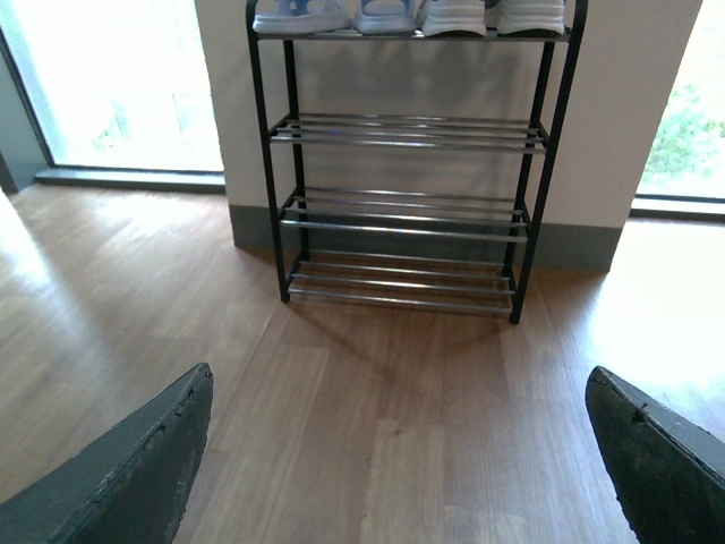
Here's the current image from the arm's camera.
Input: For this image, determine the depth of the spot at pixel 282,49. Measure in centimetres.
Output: Depth: 90.3 cm.
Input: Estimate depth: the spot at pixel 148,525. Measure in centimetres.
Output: Somewhere near 7.5 cm.
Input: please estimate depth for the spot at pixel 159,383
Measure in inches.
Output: I'd say 31.3 in.
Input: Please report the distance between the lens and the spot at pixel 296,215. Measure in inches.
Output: About 43.5 in.
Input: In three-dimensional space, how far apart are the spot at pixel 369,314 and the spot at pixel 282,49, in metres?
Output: roughly 0.565 m
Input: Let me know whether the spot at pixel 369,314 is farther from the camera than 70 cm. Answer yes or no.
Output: yes
